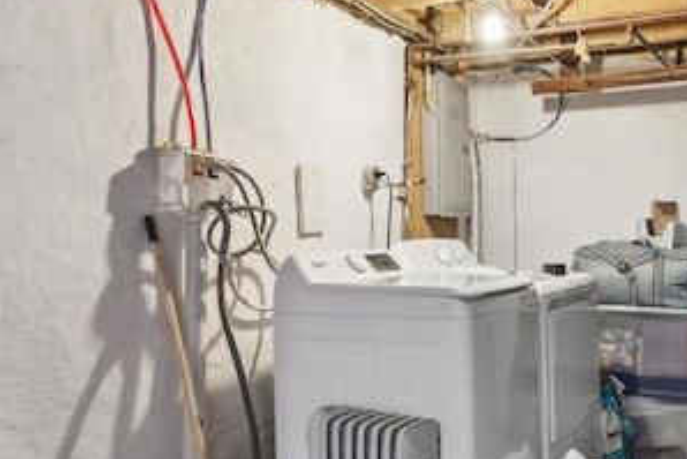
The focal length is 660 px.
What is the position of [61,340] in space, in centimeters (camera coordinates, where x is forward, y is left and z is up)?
(178, 69, -28)

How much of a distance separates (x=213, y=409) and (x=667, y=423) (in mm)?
2093

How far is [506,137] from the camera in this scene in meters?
3.93

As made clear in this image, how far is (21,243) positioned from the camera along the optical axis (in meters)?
1.71

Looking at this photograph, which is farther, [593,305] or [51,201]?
[593,305]

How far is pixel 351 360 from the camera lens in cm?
190

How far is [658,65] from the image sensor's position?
11.5ft

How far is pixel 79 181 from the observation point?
184 cm

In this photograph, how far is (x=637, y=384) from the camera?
295cm

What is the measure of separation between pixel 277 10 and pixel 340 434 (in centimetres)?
158

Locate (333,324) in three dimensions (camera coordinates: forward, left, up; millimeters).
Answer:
(1939, 16, -276)

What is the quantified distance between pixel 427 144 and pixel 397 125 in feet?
0.79

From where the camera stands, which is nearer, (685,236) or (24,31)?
(24,31)

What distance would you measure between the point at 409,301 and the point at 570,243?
2.26 metres

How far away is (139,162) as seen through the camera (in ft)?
6.58

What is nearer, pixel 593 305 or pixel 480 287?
pixel 480 287

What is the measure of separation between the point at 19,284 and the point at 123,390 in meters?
0.42

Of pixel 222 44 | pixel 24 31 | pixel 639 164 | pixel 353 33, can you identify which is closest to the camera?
pixel 24 31

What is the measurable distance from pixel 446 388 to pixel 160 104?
3.89 feet

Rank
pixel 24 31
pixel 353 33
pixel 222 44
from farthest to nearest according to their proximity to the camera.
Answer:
pixel 353 33 > pixel 222 44 > pixel 24 31

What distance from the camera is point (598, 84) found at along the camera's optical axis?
3.46m

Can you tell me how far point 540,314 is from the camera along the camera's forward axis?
6.75ft

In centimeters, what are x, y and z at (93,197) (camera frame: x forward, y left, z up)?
(188, 64, 8)
